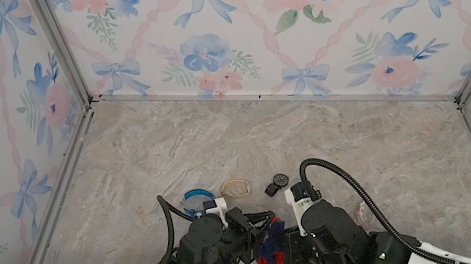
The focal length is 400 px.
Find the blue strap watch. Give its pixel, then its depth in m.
(194, 202), 1.007 m
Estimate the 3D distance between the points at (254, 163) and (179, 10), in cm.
45.6
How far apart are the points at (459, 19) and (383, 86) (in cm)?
28.0
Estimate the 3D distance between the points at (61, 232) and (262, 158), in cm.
53.6
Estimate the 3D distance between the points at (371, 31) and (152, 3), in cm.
59.7
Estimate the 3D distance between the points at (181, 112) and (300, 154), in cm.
38.5
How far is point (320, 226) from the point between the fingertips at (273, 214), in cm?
24.7
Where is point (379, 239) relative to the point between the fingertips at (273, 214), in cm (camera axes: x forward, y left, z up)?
-22.7, -14.6, 0.5
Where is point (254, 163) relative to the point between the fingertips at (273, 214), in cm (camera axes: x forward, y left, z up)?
27.1, 3.6, 9.0
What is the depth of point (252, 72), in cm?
121.1
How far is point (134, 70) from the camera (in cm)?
119.6
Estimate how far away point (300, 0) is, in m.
1.025
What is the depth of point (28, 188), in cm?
96.9
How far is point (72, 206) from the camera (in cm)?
100.6
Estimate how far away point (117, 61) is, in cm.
116.7
